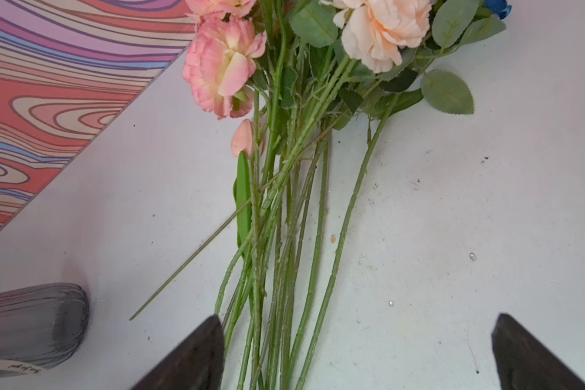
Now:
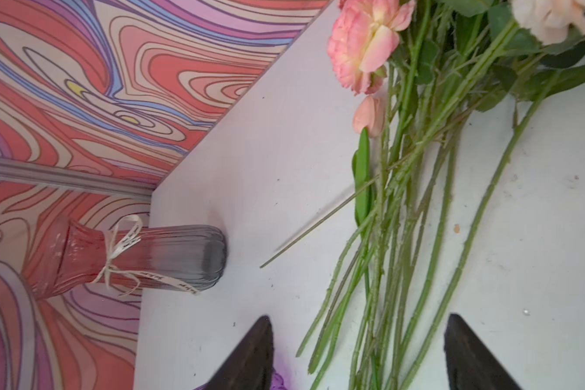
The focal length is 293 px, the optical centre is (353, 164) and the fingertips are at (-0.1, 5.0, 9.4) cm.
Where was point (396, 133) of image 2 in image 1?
[267, 154]
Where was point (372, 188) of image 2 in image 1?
[251, 210]
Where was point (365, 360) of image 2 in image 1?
out of view
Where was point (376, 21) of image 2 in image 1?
[231, 48]
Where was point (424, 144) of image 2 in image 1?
[291, 162]
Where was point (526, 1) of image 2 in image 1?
[350, 37]
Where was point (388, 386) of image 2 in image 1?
out of view
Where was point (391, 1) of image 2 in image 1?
[244, 31]
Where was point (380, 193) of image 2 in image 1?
[254, 214]
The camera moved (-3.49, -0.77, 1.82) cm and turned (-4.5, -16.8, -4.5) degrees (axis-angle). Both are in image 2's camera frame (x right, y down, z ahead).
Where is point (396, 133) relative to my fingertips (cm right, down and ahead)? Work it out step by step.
Match in image 1: (267, 154)
Lens distortion: small
Without the rotation = (267, 154) rotated by (4.5, 16.8, 4.5) degrees = (357, 128)
Disparity in x = 357 − 396 = -39 px
Pixels from centre = 357 − 353 = 4 px
Depth = (focal length × move right − pixels from centre × move ahead) ÷ disparity = (293 × (-3.49) − 4 × 1.82) ÷ (-39) = (-1022.57 − 7.28) ÷ (-39) = -1029.85 ÷ (-39) = 26.4 cm
Right of the camera ≈ 3.9 cm
Down from the camera ≈ -2.6 cm
From the fingertips = (right, down, depth) − fingertips = (3.9, -2.6, 26.4) − (-0.1, 5.0, 9.4) = (4.0, -7.6, 17.0) cm
Would the fingertips close on that exact spot? no
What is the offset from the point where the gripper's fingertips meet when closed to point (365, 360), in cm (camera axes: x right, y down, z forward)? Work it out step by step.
Match in image 1: out of view, so can't triangulate
Estimated depth ≈ 27.2 cm
Right of the camera ≈ 1.2 cm
Down from the camera ≈ 17.1 cm
From the fingertips = (right, down, depth) − fingertips = (1.2, 17.1, 27.2) − (-0.1, 5.0, 9.4) = (1.3, 12.1, 17.8) cm
Would the fingertips close on that exact spot? no
